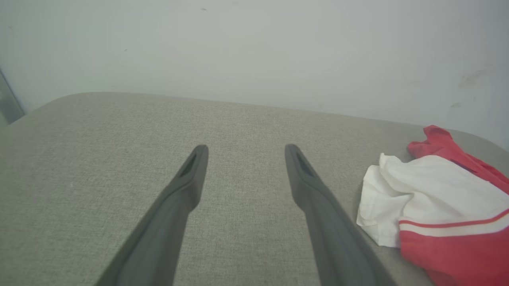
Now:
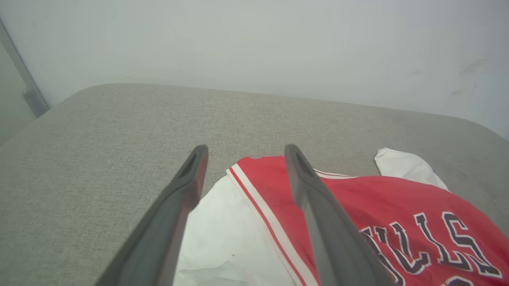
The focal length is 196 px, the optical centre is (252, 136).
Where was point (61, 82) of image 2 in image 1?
[40, 90]
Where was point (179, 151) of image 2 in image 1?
[159, 172]
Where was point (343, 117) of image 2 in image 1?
[346, 131]
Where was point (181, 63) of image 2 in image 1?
[170, 72]
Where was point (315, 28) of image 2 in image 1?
[313, 38]
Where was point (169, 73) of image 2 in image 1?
[158, 82]
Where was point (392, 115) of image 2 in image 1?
[396, 129]
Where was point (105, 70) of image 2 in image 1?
[88, 78]
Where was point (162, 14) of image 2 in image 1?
[150, 19]
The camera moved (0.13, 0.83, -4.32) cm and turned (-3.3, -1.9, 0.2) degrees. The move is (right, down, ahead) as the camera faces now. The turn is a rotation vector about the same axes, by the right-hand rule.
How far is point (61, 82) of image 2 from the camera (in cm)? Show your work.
Match in image 1: (40, 90)
Lens distortion: too large to triangulate
Depth by eye ≈ 62.2 cm
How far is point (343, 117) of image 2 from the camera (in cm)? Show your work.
Match in image 1: (346, 131)
Lens distortion: small
Corrected for the turn = (346, 131) rotated by (3.3, 1.9, -0.2) degrees = (354, 119)
Shift in x = 354 − 343 = 11 px
Pixels from centre = 354 − 252 = 102 px
Depth = (focal length × move right − pixels from centre × move ahead) / shift = (196 × 0.13 − 102 × (-4.32)) / 11 = (25.48 − (-440.64)) / 11 = 466.12 / 11 = 42.4 cm
